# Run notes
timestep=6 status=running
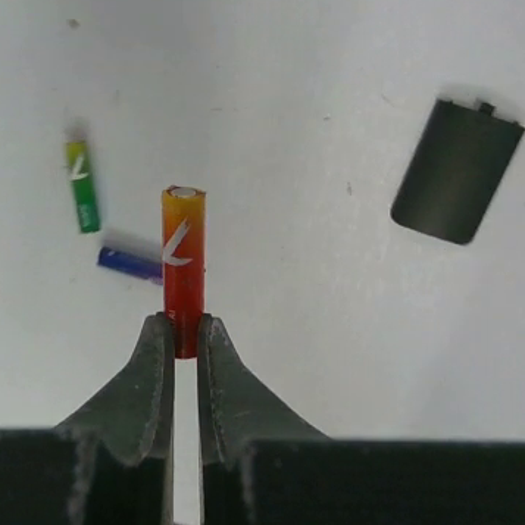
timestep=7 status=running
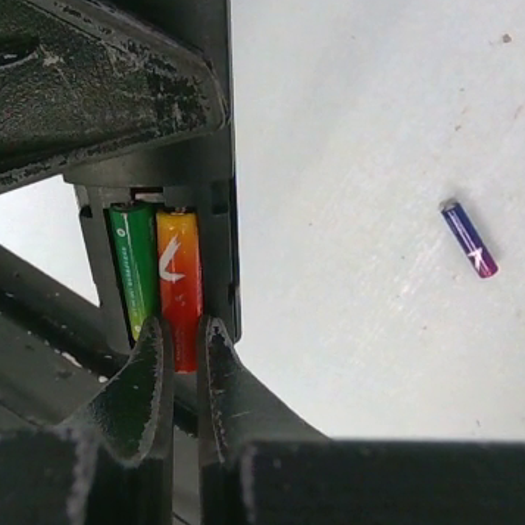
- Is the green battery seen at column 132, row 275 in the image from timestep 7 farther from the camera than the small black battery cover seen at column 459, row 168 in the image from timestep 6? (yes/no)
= No.
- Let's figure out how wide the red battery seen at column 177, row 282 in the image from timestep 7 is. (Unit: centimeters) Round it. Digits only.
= 1
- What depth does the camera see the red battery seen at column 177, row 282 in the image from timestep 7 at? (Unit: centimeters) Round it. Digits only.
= 14
